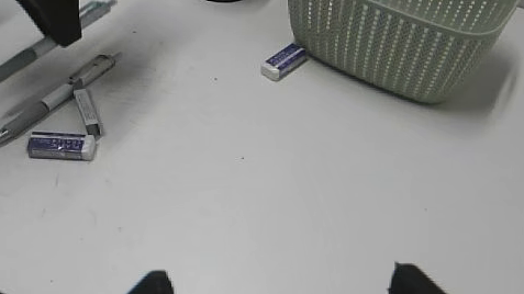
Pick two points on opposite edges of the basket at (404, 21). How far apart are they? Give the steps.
Real span ≈ 19.5 cm
Edges: (291, 29), (503, 29)
Span in pixels = 503 − 291 = 212 px
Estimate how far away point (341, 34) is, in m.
0.492
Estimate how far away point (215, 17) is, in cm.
57.2
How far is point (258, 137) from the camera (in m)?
0.468
